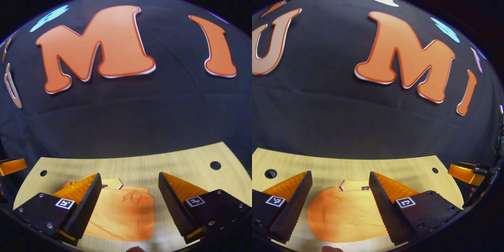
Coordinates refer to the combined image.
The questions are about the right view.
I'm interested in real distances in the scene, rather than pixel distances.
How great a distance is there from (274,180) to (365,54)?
556 millimetres

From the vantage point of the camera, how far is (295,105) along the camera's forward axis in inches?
9.58

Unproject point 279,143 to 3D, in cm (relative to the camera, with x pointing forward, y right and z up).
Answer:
(30.0, -36.8, -7.8)

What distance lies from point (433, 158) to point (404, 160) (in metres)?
0.286

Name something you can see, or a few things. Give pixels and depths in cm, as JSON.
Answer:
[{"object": "light wood-grain desk", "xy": [327, 168], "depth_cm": 40.3}]

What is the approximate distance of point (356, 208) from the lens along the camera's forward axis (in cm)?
27.4

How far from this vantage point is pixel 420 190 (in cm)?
43.3

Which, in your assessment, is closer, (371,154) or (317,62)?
(317,62)

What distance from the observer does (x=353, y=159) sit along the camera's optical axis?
49.9cm

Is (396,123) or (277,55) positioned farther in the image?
(396,123)

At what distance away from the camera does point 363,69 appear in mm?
245

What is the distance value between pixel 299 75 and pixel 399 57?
0.267 meters

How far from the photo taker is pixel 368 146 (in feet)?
1.377

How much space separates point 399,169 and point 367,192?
23.2 cm

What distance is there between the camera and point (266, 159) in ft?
0.912

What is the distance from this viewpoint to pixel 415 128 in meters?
0.440

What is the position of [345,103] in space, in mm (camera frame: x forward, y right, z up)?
(291, -85, 71)
